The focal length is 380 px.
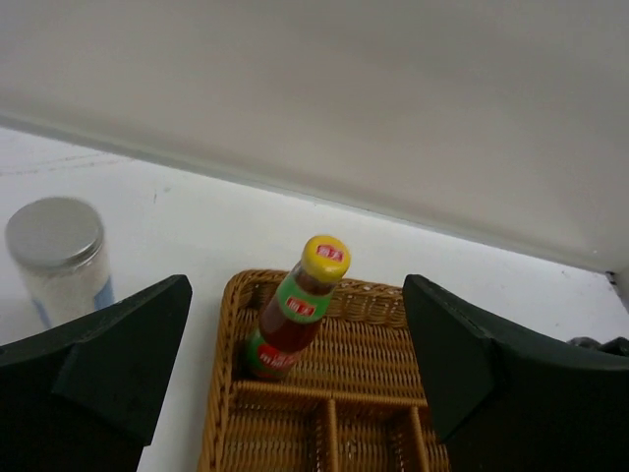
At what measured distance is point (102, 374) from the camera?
0.087 metres

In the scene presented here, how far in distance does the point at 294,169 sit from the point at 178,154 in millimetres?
173

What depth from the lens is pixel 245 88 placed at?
48.9 cm

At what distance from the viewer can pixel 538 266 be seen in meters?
0.665

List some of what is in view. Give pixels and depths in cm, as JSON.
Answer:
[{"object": "silver-lidded jar", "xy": [57, 258], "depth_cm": 25.3}, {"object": "red sauce bottle", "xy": [293, 313], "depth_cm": 28.7}]

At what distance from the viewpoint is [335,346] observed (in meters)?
0.431

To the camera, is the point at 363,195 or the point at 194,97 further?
the point at 363,195

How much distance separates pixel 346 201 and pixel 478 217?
0.759 feet

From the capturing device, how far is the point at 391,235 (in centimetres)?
59.8

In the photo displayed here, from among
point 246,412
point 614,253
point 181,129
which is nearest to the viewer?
point 246,412

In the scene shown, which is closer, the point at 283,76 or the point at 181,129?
the point at 283,76

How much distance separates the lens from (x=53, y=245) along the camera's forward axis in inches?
10.07

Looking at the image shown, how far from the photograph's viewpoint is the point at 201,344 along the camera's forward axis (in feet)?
1.298

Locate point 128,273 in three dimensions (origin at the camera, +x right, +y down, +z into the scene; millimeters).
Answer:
(-197, 36, 420)

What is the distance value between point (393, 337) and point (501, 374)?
40.3 cm

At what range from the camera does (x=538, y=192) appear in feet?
1.973

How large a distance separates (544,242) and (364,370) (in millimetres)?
474

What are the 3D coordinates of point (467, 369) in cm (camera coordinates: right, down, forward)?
(3.8, 3.0, 9.0)
